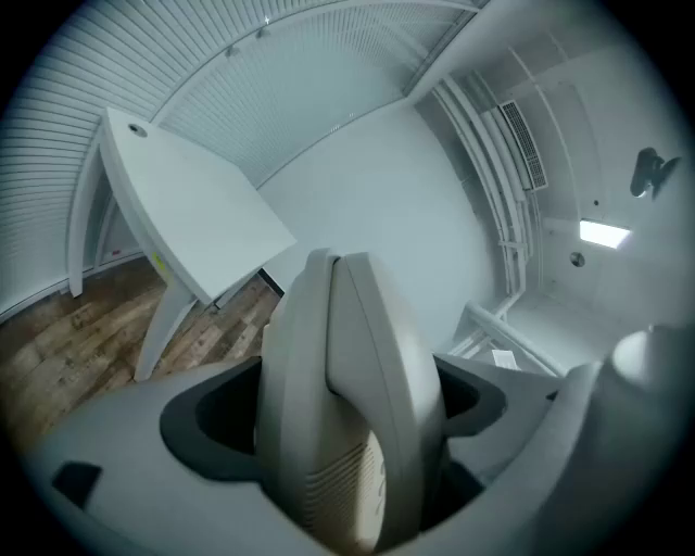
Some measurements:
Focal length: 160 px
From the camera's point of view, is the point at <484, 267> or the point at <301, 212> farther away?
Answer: the point at <484, 267>
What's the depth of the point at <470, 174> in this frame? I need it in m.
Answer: 1.4 meters
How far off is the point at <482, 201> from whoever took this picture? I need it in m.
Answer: 1.6 meters
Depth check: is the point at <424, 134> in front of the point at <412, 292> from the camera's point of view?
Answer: yes
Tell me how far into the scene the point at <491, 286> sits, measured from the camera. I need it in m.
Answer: 2.1 meters
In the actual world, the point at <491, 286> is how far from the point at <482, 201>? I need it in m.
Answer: 1.4 meters
